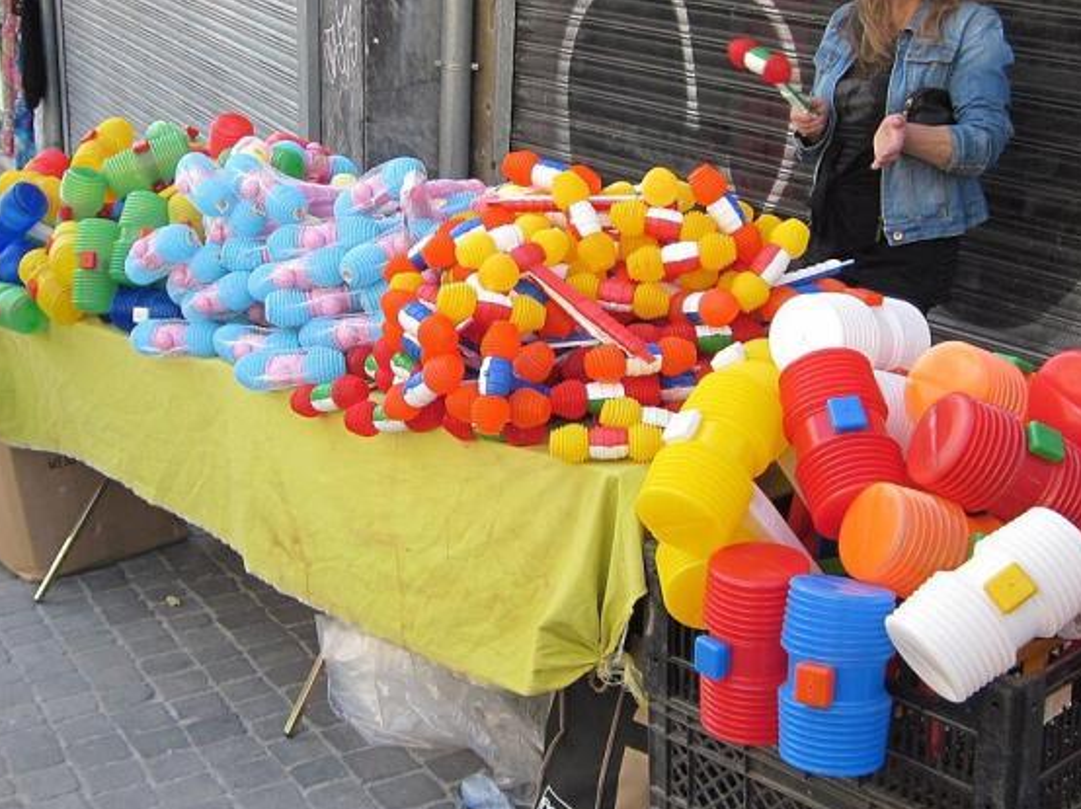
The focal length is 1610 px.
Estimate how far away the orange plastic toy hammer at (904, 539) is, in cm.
231.6
